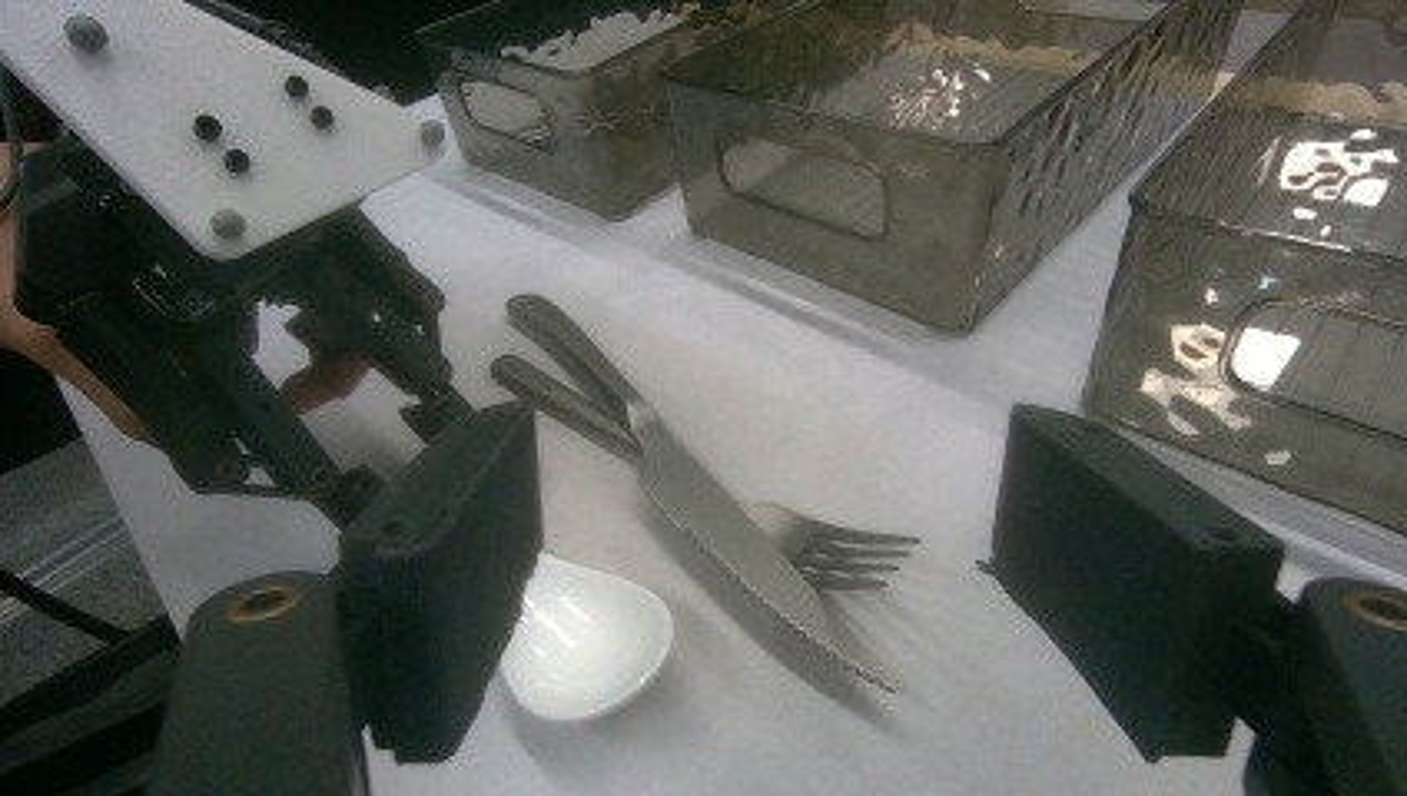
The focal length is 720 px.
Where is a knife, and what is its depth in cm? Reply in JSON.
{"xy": [681, 485], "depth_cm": 22.8}
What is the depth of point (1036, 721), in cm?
17.2
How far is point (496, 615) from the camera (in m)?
0.079
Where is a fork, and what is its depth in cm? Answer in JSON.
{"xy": [837, 555], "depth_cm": 21.1}
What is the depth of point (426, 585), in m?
0.063
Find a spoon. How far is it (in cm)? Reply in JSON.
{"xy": [582, 655], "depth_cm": 20.0}
